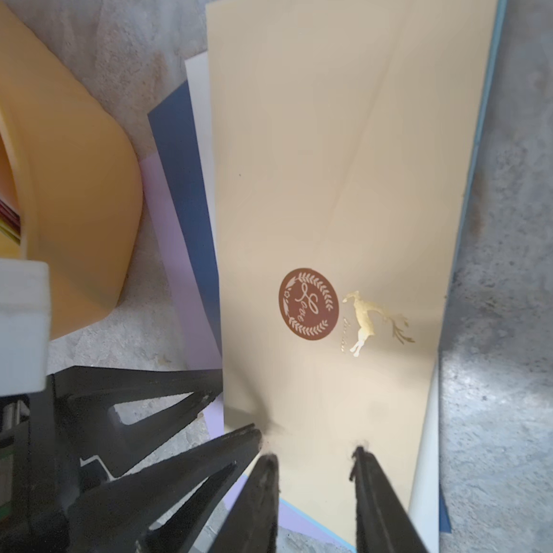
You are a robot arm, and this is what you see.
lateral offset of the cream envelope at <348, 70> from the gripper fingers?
Right: 1.1 centimeters.
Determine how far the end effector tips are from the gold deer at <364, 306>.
6.1 centimeters.
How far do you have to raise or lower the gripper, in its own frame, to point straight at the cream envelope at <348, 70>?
Up: 10.0 centimeters.
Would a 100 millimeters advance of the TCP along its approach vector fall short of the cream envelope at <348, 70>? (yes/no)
No.
